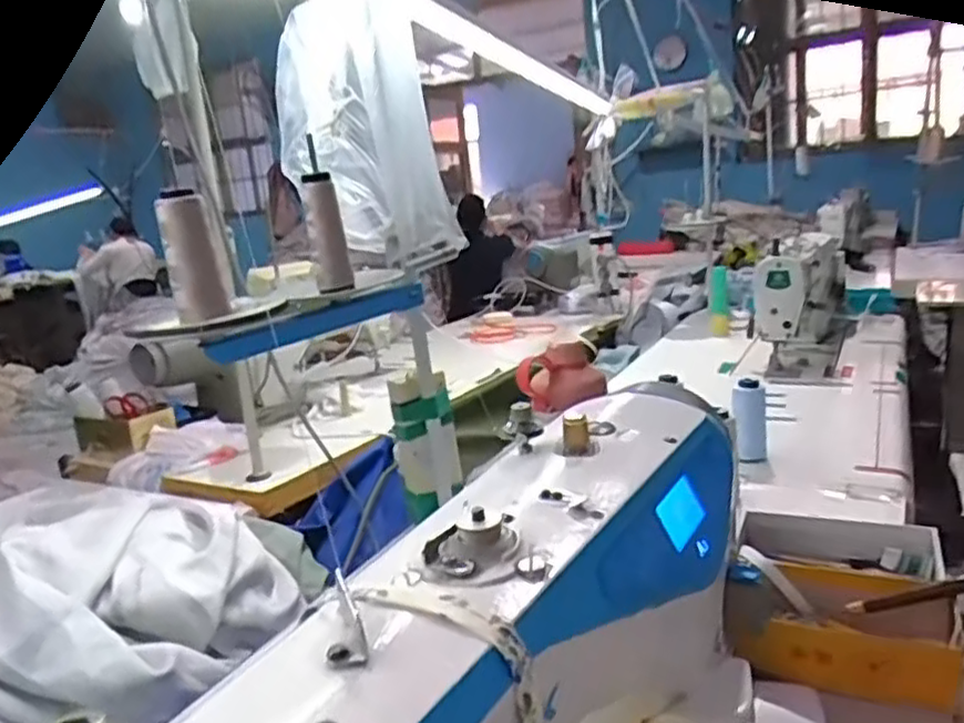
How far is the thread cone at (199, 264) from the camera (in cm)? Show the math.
Edges: (182, 188), (210, 319)
True size ~ 10.3 cm
Size in the image = sqrt((210 - 182)**2 + (319 - 188)**2) = 134 px
Focal length ~ 740 px
Depth = focal length * true size / size in the image = 740 * 10.3 / 134 = 56.9 cm
